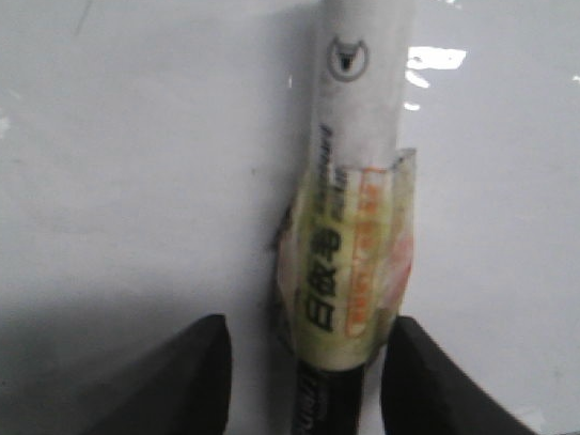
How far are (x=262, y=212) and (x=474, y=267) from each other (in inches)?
2.09

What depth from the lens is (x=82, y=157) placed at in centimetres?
10.9

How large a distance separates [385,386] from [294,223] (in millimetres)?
40

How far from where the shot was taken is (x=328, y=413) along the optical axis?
0.105m

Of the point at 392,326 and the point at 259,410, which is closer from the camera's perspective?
the point at 392,326

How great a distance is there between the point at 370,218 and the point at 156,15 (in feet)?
0.185

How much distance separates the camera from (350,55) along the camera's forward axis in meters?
0.081

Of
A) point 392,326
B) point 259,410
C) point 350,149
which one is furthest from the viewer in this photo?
point 259,410

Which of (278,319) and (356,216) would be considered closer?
(356,216)

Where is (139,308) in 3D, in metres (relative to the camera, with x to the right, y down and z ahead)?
(-0.034, 0.020, 0.121)

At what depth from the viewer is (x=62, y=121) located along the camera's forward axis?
0.349 ft

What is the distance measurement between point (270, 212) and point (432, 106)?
0.137 feet

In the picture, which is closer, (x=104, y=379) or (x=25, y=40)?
(x=25, y=40)

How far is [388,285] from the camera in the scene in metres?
0.104

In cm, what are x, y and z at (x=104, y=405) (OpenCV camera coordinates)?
(-4.3, 4.4, 12.8)

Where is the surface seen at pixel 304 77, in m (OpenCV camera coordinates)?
(0.003, -0.029, 0.108)

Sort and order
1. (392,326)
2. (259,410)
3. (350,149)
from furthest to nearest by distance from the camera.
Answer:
(259,410) → (392,326) → (350,149)

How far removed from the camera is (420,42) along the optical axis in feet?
0.352

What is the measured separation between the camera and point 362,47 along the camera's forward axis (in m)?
0.080

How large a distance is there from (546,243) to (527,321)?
0.021m

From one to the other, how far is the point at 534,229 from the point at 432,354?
49 millimetres

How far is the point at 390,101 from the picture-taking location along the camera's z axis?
0.086m

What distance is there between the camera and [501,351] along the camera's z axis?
13.4cm
